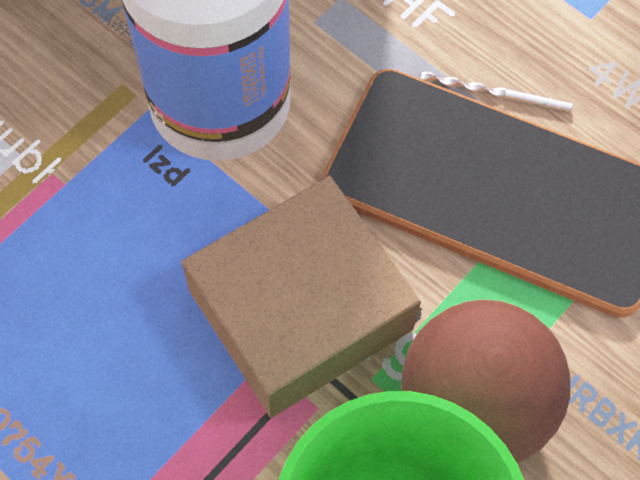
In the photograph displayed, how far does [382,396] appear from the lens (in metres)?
0.35

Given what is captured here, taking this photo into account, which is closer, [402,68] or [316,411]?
[316,411]

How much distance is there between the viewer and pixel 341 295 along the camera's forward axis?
42.6 centimetres

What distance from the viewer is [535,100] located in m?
0.50

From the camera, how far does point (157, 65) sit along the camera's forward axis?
42.7cm

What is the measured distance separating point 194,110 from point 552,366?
0.17 meters

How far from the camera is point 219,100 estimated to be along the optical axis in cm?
44.1

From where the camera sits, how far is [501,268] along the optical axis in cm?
46.5

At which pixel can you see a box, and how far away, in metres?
[301,295], 0.426 metres

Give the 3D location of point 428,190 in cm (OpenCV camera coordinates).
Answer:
(4.6, -2.1, 47.4)

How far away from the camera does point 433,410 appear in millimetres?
355

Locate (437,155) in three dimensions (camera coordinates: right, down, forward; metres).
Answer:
(0.050, -0.036, 0.480)

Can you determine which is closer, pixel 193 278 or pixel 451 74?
pixel 193 278

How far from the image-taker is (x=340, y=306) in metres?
0.42

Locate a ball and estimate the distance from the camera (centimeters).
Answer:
(494, 371), 38.7 centimeters

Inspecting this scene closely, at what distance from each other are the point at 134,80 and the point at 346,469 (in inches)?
7.80

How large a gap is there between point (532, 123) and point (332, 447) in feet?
0.60

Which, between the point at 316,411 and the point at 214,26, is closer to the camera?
the point at 214,26

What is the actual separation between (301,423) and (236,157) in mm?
121
